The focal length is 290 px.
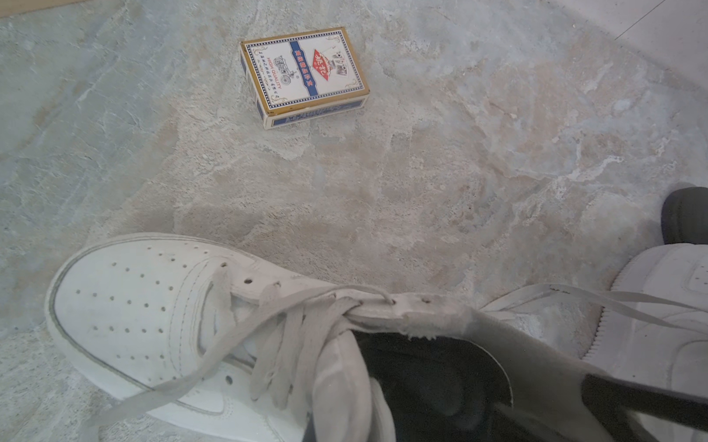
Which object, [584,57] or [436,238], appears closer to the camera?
[436,238]

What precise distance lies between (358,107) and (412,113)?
0.163ft

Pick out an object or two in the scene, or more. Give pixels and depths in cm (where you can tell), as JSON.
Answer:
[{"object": "black insole", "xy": [427, 393]}, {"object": "playing-card box", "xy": [304, 78], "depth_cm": 22.6}]

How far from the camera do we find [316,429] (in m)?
0.07

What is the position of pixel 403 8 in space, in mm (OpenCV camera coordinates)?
(45, -186, 294)

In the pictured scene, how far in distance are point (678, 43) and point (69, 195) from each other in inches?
26.72

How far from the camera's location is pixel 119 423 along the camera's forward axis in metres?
0.15

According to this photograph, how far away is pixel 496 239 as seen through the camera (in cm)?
25.9

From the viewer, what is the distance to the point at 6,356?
142 millimetres

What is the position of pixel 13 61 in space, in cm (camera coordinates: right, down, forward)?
(-21.9, -9.7, 18.1)

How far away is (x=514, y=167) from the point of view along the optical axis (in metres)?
0.28

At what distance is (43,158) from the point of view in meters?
0.17

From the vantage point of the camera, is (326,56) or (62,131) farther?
(326,56)

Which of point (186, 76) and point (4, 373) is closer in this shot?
point (4, 373)

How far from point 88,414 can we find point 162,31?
242 millimetres

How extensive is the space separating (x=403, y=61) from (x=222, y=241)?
0.22 metres

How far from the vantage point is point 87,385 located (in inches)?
5.90

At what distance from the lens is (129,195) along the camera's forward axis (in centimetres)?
18.2
